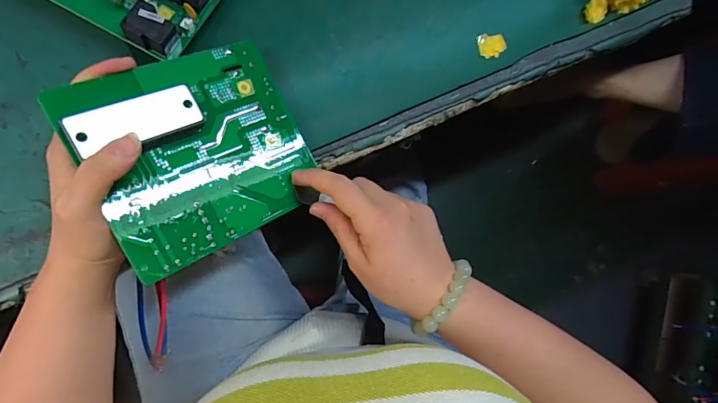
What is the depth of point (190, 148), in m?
0.287
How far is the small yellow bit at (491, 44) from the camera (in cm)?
39.5
